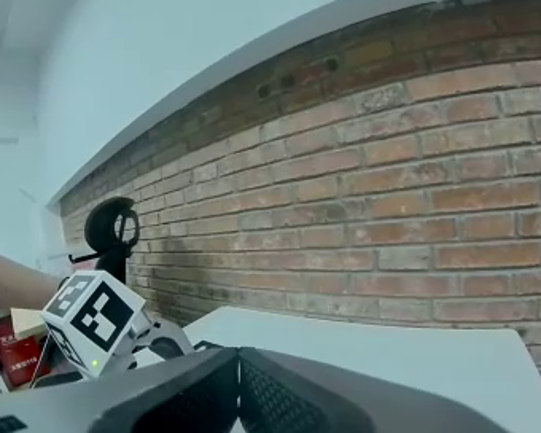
camera to the surface at (220, 319) distance pls
A rough figure will do.
=> Around 66 centimetres
More than 90 centimetres between the camera and the surface at (307, 74)? Write 1 for yes and 0 for no.
=> 0
What depth would a depth sensor at the camera report for the surface at (287, 163)? A rough figure will do.
=> Around 61 centimetres
how far away is the surface at (153, 24) from the camera in this shot
A rough figure will do.
=> Around 63 centimetres
Looking at this photo, what's the depth of the surface at (234, 99)? A rough figure will do.
=> Around 67 centimetres
Is it the case that the surface at (112, 234) is closer to the camera than the surface at (451, 300)? Write 1 for yes and 0 for no.
=> 0
How far off is the surface at (287, 163) from the surface at (220, 319)? A rough figure will do.
=> Around 48 centimetres
